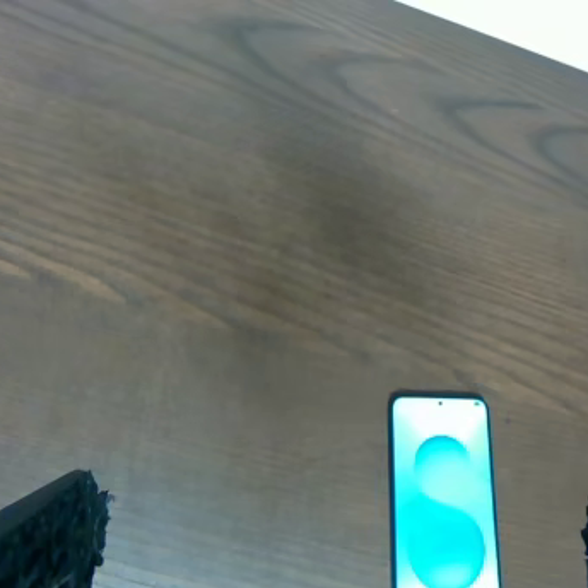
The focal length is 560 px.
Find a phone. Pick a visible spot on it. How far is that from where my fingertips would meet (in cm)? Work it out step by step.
Where the fingertips would meet: pixel (345, 505), depth ≈ 9.5 cm
Phone: pixel (446, 583), depth ≈ 36.6 cm
Ahead = object depth - fingertip depth = 36.6 - 9.5 = 27.1 cm
Right of the fingertips ≈ 6.4 cm
Down from the fingertips ≈ 14.8 cm
Total distance = sqrt(ahead^2 + right^2 + down^2) = sqrt(27.1^2 + 6.4^2 + 14.8^2) = 31.5 cm
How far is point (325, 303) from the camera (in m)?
0.410
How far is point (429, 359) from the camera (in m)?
0.417
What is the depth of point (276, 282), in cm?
40.6
